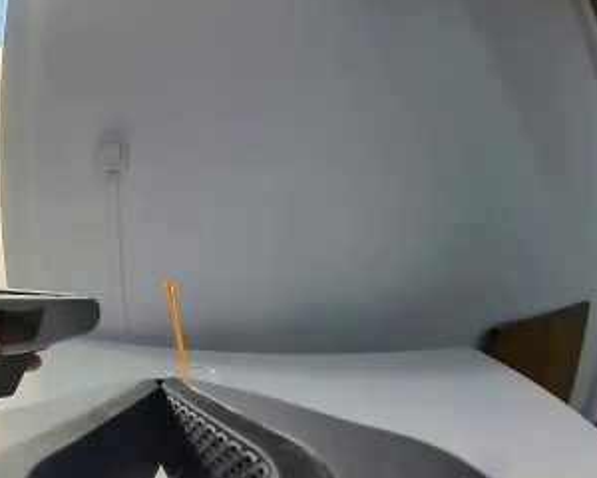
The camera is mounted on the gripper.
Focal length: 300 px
* **pixel (x=295, y=243) camera range:** 761mm
* **pixel (x=363, y=345) camera range:** 817mm
* **pixel (x=130, y=375) camera range:** 498mm
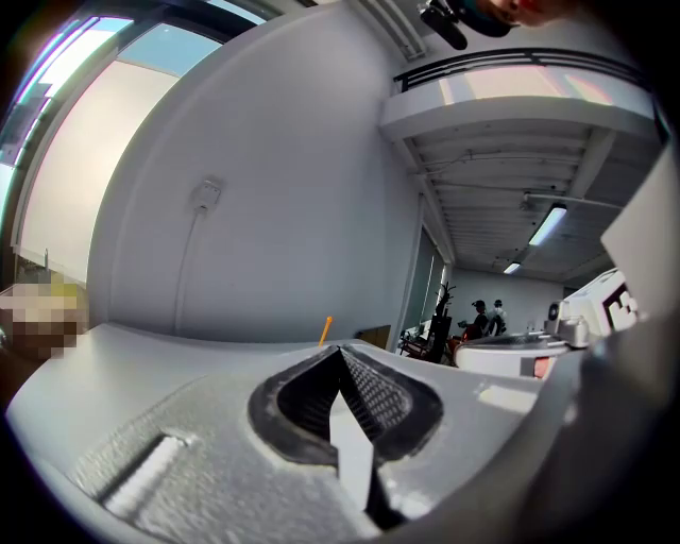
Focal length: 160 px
* **pixel (x=377, y=123) camera range:** 1026mm
* **pixel (x=240, y=300) camera range:** 570mm
* **pixel (x=413, y=183) camera range:** 1630mm
